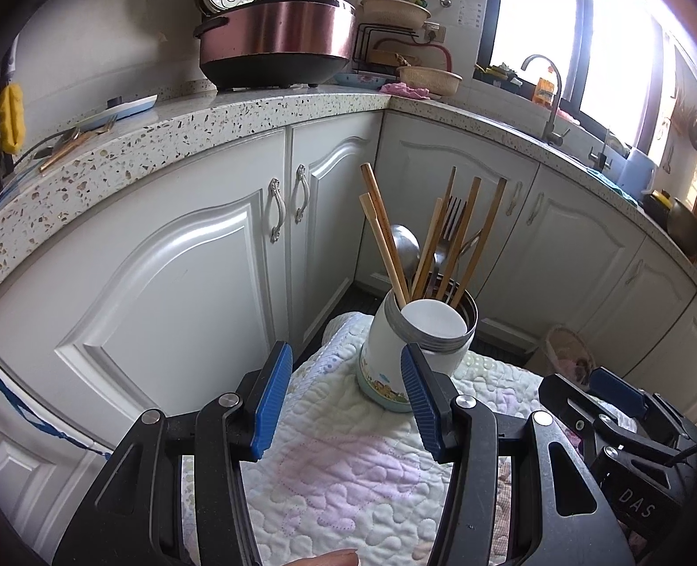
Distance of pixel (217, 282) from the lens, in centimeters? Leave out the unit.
34.0
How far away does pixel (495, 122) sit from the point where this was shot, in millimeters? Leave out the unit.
591
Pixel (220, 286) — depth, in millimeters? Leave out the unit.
347
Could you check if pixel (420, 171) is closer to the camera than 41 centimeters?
No
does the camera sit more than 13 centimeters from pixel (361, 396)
Yes
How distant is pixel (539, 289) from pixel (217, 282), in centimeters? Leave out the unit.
91.7
